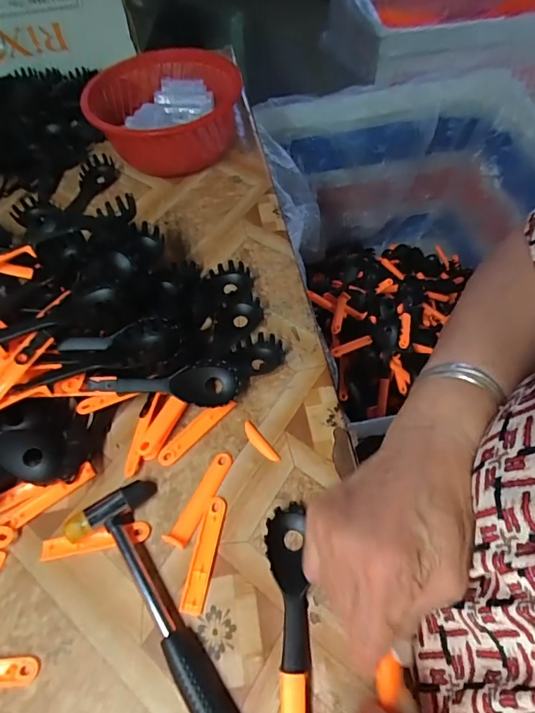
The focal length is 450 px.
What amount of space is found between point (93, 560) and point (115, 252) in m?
0.242

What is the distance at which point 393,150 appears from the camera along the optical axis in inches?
46.38

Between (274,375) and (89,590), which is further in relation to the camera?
(274,375)

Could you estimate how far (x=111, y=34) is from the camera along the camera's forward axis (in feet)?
2.207

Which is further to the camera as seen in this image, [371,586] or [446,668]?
[446,668]

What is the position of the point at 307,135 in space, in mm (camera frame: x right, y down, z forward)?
(99, -552, 1127)

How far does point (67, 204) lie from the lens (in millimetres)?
553

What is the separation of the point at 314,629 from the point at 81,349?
26.5 cm

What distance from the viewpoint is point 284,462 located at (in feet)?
1.164

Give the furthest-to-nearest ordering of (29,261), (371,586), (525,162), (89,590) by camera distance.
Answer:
1. (525,162)
2. (29,261)
3. (89,590)
4. (371,586)

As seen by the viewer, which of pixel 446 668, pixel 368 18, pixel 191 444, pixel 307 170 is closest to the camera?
pixel 446 668

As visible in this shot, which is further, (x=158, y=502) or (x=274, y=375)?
(x=274, y=375)

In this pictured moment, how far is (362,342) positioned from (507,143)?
70.5 centimetres

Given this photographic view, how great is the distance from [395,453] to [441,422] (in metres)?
0.034

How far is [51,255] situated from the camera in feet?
1.311

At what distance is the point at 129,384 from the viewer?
0.360 m

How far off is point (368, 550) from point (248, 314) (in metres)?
0.262

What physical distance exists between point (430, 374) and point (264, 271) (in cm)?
21.9

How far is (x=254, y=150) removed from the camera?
589mm

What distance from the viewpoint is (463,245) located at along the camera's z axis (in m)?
1.229

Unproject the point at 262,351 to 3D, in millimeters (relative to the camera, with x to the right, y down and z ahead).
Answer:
(-4, -4, 405)

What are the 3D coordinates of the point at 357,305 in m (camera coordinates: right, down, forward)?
(0.156, -0.089, 0.786)

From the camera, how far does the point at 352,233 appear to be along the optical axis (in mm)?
1286
